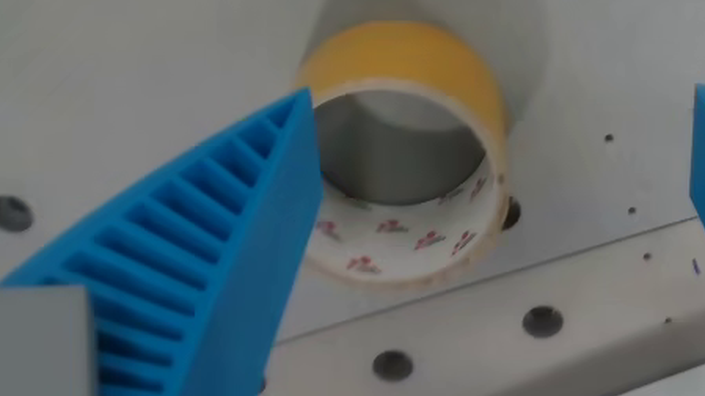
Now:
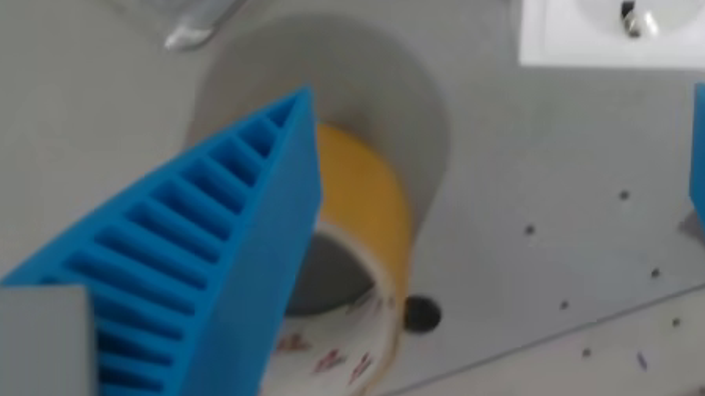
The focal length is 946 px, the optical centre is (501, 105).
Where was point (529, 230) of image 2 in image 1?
[608, 138]
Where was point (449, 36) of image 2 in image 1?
out of view
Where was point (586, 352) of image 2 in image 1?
[647, 256]
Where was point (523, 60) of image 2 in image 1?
out of view
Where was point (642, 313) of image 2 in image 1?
[701, 222]
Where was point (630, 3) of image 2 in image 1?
out of view
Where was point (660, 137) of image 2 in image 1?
out of view
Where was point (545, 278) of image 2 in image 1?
[618, 184]
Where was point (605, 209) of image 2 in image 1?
[678, 122]
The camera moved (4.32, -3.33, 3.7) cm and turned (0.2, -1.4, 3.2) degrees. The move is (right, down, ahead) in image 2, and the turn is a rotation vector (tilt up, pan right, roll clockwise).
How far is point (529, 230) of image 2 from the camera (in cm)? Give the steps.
Same point in image 1: (608, 138)
Lens distortion: small
Without the rotation = (608, 138) rotated by (-0.2, 1.4, -3.2) degrees = (633, 135)
Parallax in x = 633 - 529 = 104 px
Pixels from centre = 633 - 501 = 132 px
Depth = (focal length * move right - pixels from centre * move ahead) / parallax = (946 * 4.32 - 132 * 3.7) / 104 = (4086.72 - 488.4) / 104 = 3598.32 / 104 = 34.6 cm
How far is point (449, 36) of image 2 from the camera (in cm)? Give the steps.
Same point in image 1: out of view, so can't triangulate
Depth ~ 30.8 cm
